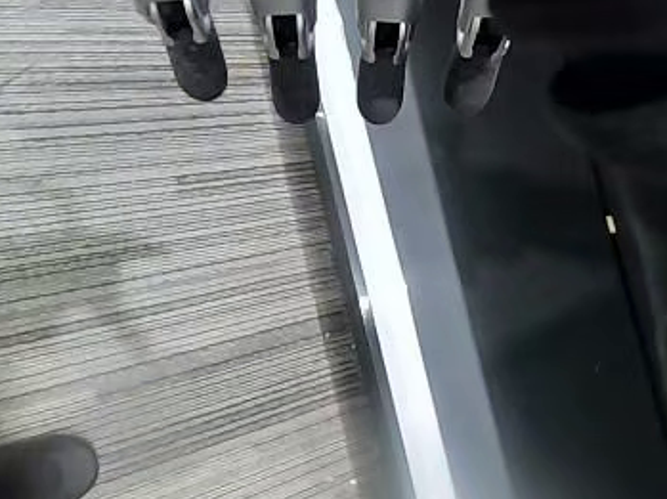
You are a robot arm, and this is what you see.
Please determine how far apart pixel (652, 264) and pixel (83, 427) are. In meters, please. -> Best guess: 0.538 m.
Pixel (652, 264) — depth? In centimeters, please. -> Looks like 7.2 cm.
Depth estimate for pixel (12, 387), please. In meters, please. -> Its depth is about 0.509 m.
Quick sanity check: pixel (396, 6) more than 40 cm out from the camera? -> No.
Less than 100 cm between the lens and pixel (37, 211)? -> Yes.
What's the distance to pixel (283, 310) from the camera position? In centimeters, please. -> Depth: 60.0 cm.
